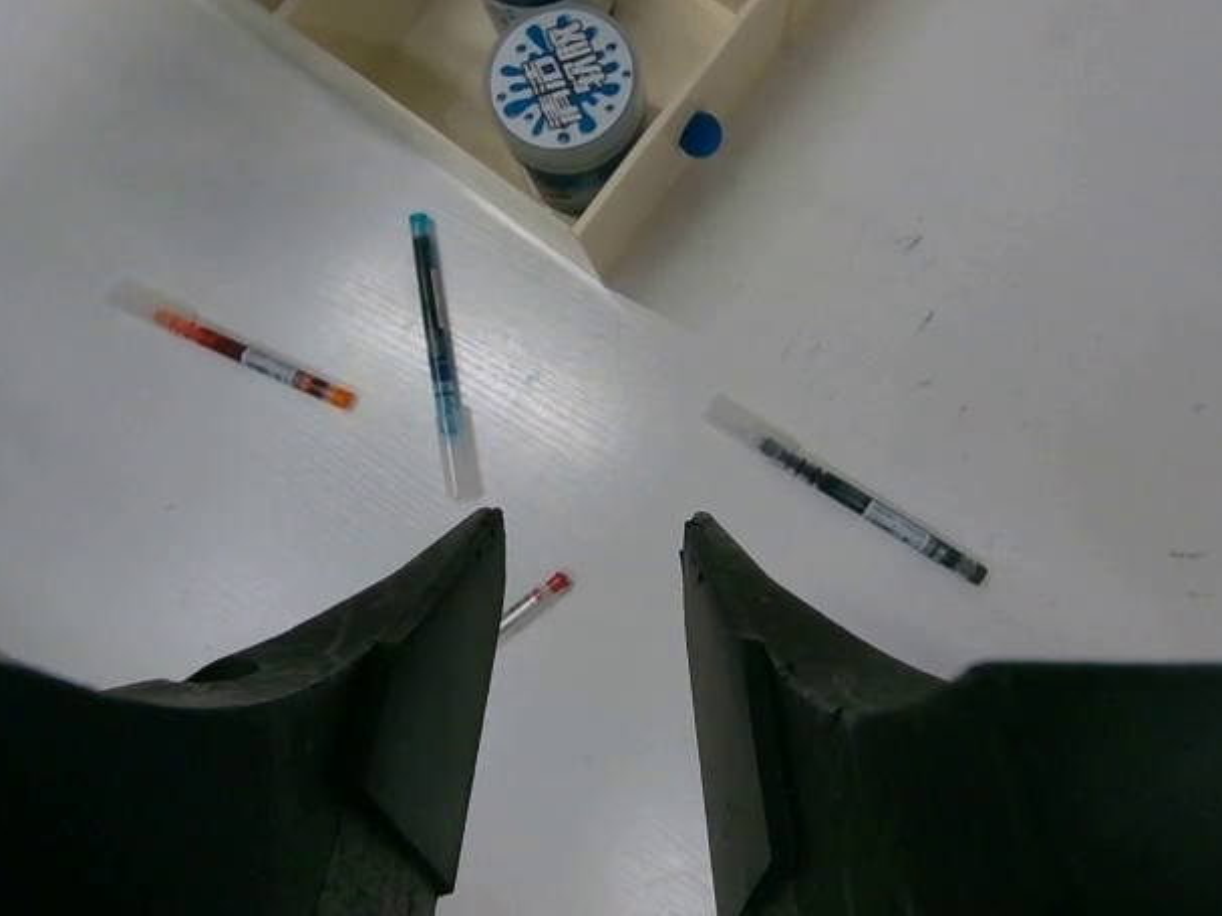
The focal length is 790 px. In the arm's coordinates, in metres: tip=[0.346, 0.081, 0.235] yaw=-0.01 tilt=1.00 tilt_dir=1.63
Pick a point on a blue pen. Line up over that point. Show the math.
Blue pen: pixel (423, 226)
Where the gripper would land: (666, 528)
Error right in the picture ~ -0.118 m
Error up in the picture ~ 0.146 m
Picture right, in the arm's axes = (cos(yaw), sin(yaw)) = (cos(-0.01), sin(-0.01)) = (1.000, -0.010)
Picture up, in the arm's axes = (-sin(yaw), cos(yaw)) = (0.010, 1.000)
Move = error right * picture right + error up * picture up = -0.118 * (1.000, -0.010) + 0.146 * (0.010, 1.000) = (-0.117, 0.147) m
New position = tip + move = (0.346, 0.081) + (-0.117, 0.147) = (0.229, 0.228) m
Length of the move = sqrt((-0.117)**2 + 0.147**2) = 0.188 m
Lined up before the move (within 0.02 m)? 0.188 >= 0.02, so no
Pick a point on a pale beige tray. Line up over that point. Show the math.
Pale beige tray: pixel (395, 21)
Where the gripper would land: (666, 528)
Error right in the picture ~ -0.131 m
Error up in the picture ~ 0.246 m
Picture right, in the arm's axes = (cos(yaw), sin(yaw)) = (cos(-0.01), sin(-0.01)) = (1.000, -0.010)
Picture up, in the arm's axes = (-sin(yaw), cos(yaw)) = (0.010, 1.000)
Move = error right * picture right + error up * picture up = -0.131 * (1.000, -0.010) + 0.246 * (0.010, 1.000) = (-0.129, 0.247) m
New position = tip + move = (0.346, 0.081) + (-0.129, 0.247) = (0.217, 0.328) m
Length of the move = sqrt((-0.129)**2 + 0.247**2) = 0.279 m
Lined up before the move (within 0.02 m)? 0.279 >= 0.02, so no
